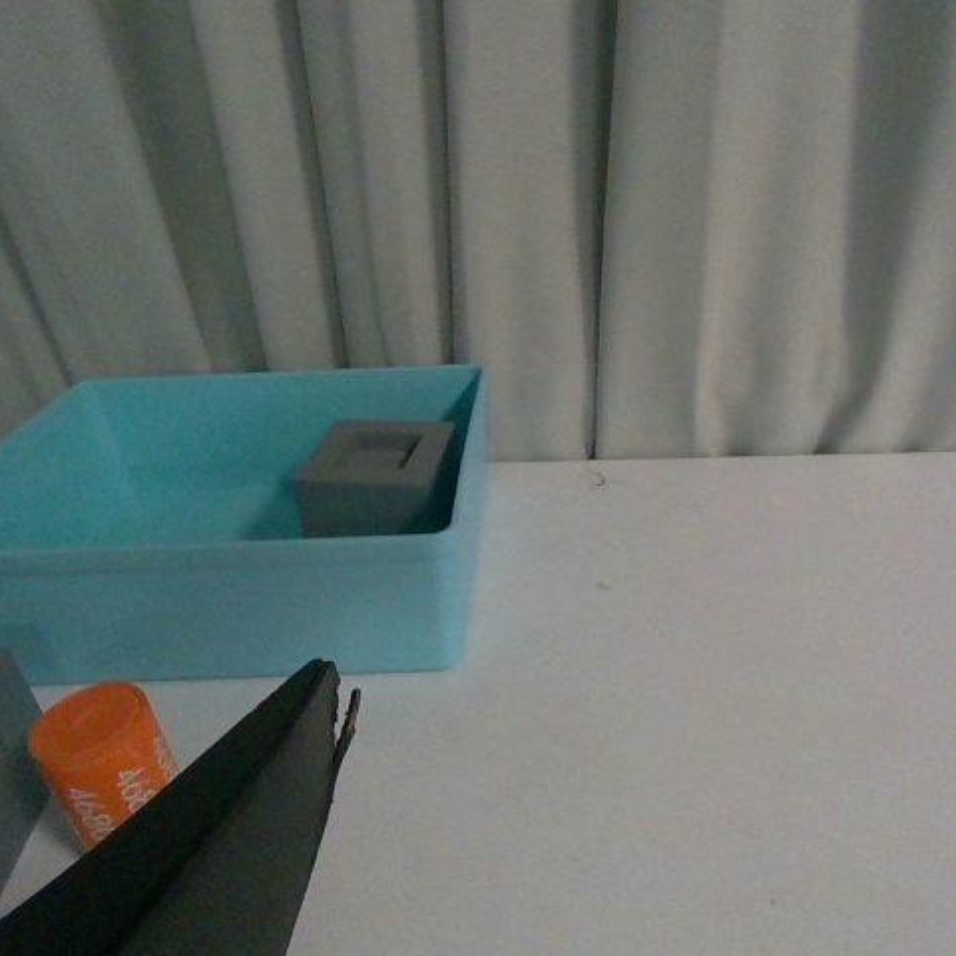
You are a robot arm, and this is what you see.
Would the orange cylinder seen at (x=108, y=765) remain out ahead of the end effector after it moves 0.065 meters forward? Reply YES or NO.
YES.
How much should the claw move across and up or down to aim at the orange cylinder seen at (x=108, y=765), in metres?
0.200 meters to the left, 0.197 meters down.
